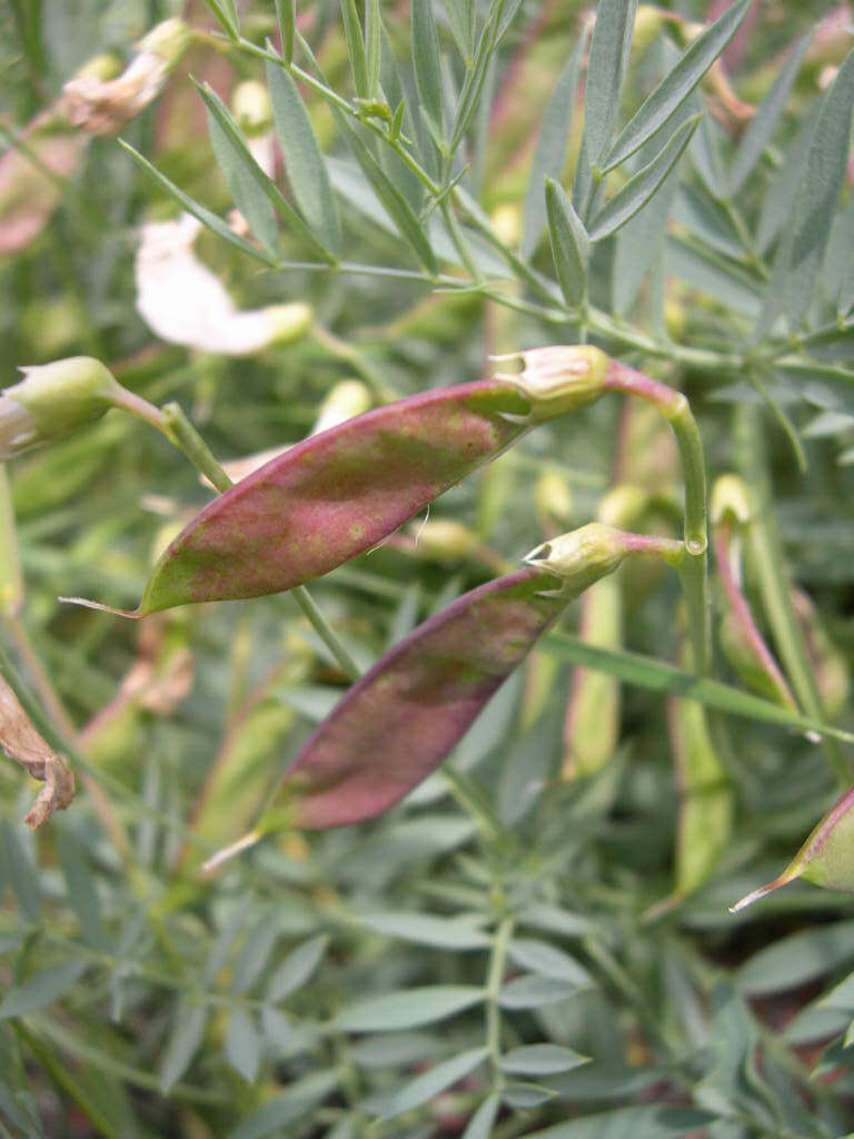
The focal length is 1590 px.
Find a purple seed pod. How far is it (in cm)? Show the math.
Pixel: (359, 482)
Edge pixels: (133, 615), (605, 356)
Apparent size = sqrt((605 - 133)^2 + (615 - 356)^2) = 538 px
True size ≈ 2.7 cm
Distance from the camera = focal length * true size / apparent size = 1590 * 2.7 / 538 = 8.0 cm
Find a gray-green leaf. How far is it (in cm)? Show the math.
Pixel: (550, 150)
Edge pixels: (523, 255), (582, 35)
Apparent size = sqrt((582 - 523)^2 + (255 - 35)^2) = 228 px
True size ≈ 1.4 cm
Distance from the camera = focal length * true size / apparent size = 1590 * 1.4 / 228 = 9.8 cm
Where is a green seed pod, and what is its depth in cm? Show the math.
Pixel: (734, 598)
Edge pixels: (721, 477), (762, 694)
Apparent size = sqrt((762 - 721)^2 + (694 - 477)^2) = 221 px
True size ≈ 1.4 cm
Distance from the camera = focal length * true size / apparent size = 1590 * 1.4 / 221 = 10.1 cm
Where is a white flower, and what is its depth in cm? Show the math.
Pixel: (201, 298)
Edge pixels: (138, 255), (290, 339)
Apparent size = sqrt((290 - 138)^2 + (339 - 255)^2) = 174 px
True size ≈ 1.2 cm
Distance from the camera = focal length * true size / apparent size = 1590 * 1.2 / 174 = 11.0 cm
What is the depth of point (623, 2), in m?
0.08
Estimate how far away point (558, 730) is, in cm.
11.8
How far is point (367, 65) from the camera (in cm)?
8.1
